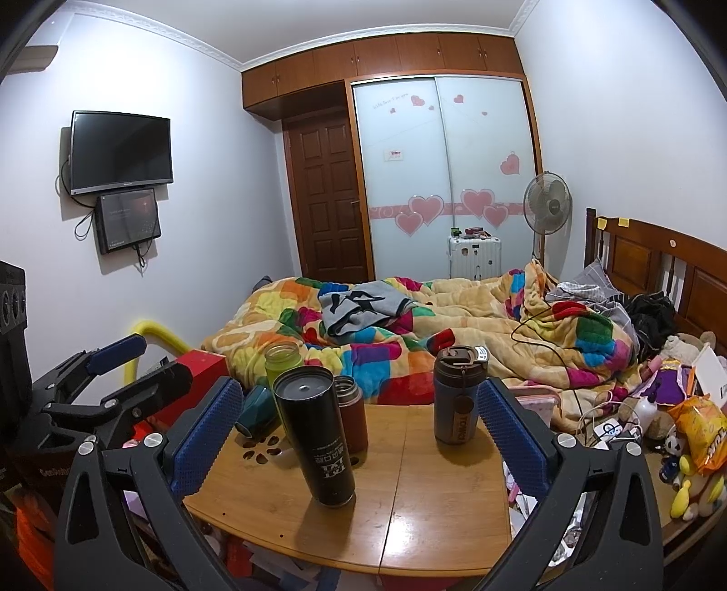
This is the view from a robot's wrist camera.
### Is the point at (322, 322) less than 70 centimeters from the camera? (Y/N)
N

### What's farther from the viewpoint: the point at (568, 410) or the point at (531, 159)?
point at (531, 159)

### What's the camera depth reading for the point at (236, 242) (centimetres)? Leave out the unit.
219.2

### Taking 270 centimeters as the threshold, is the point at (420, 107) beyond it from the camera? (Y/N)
N

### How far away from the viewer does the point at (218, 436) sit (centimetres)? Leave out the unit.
8.8

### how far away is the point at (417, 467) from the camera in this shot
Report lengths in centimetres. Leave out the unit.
37.5

